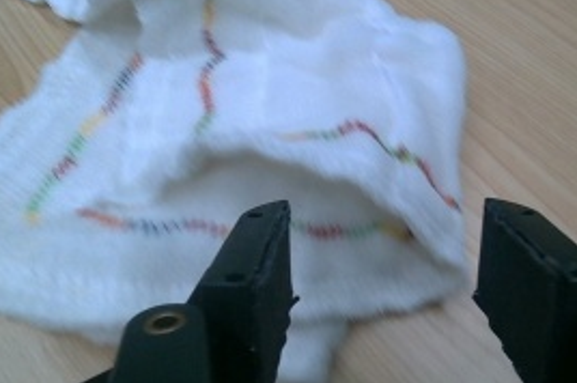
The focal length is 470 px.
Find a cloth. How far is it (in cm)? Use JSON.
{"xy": [216, 160], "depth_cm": 16.4}
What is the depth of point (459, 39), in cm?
22.5
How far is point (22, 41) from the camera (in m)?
0.19
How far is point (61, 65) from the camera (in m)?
0.19
